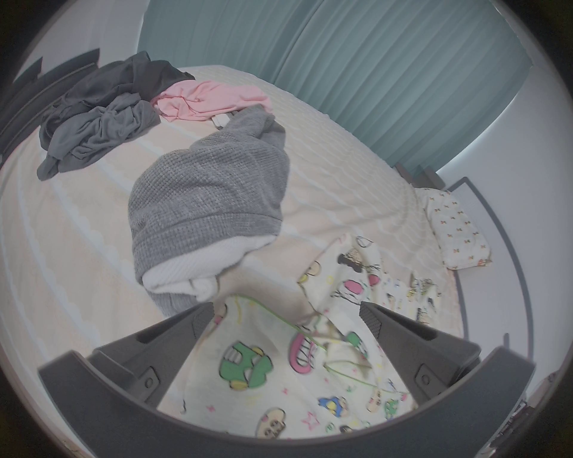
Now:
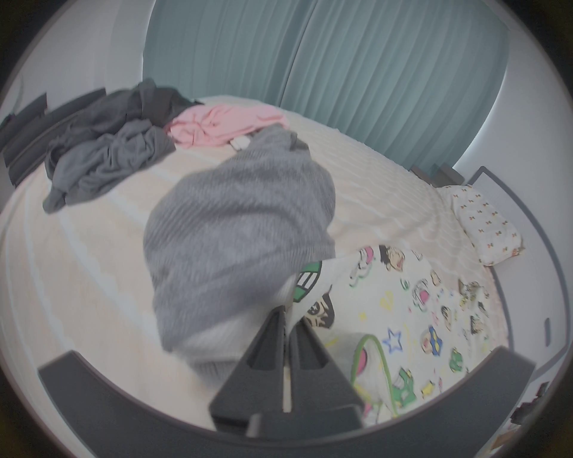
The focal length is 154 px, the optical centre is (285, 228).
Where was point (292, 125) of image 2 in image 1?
[279, 106]
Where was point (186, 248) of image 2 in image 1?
[158, 206]
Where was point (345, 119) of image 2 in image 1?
[337, 107]
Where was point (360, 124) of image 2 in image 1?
[352, 114]
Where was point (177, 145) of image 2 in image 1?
[162, 117]
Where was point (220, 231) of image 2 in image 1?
[182, 196]
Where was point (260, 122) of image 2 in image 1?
[243, 102]
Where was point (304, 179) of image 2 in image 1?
[255, 163]
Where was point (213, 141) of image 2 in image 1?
[196, 116]
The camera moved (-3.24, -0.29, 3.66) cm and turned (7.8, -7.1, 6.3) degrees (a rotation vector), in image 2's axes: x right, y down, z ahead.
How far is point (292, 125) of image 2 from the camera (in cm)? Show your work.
Same point in image 1: (279, 106)
Lens distortion: too large to triangulate
Estimated depth ≈ 57.1 cm
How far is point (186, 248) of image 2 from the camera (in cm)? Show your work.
Same point in image 1: (158, 206)
Lens distortion: too large to triangulate
Estimated depth ≈ 6.9 cm
